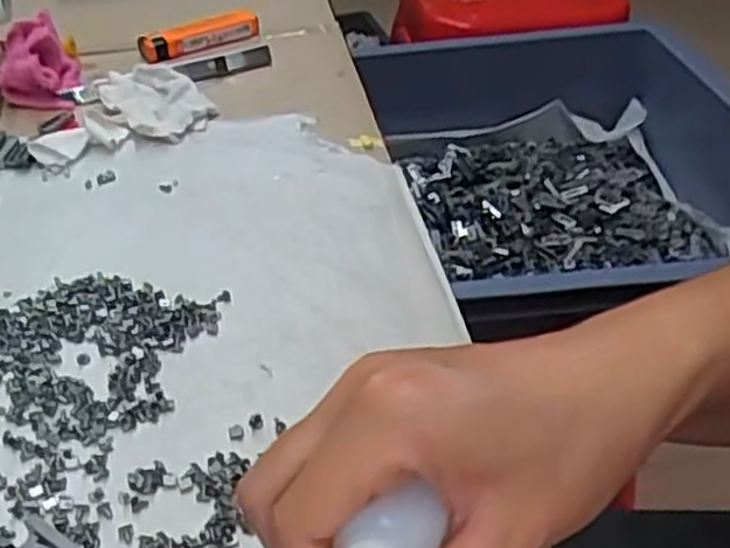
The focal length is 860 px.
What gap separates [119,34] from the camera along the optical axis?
671 mm

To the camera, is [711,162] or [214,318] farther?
[711,162]

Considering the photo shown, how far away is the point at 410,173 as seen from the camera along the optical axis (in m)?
0.87

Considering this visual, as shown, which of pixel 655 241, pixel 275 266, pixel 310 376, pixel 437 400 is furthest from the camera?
pixel 655 241

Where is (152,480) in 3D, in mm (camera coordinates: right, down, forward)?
(-71, 69, 280)

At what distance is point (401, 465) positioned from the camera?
0.667 ft

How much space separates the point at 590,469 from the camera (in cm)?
21.6

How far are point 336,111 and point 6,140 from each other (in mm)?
203

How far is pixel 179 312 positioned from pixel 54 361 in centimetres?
5.4

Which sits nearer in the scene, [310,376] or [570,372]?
[570,372]

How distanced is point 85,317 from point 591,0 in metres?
1.19

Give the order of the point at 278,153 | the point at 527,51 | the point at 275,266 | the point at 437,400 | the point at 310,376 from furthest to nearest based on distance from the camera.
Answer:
the point at 527,51, the point at 278,153, the point at 275,266, the point at 310,376, the point at 437,400

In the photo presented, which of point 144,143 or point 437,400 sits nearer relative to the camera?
point 437,400

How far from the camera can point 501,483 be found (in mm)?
209

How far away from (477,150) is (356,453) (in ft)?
2.40

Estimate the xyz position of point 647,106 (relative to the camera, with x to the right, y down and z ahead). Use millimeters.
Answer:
(269, -159, 893)

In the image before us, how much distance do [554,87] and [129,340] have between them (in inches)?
26.88

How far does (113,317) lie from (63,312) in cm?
2.2

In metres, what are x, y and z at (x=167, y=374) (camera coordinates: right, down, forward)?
(-0.076, 0.038, 0.324)

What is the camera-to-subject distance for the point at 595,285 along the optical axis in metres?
0.58

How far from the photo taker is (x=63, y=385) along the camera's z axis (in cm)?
31.6

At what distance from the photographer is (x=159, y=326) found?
34.3cm

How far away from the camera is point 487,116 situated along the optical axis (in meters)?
0.92
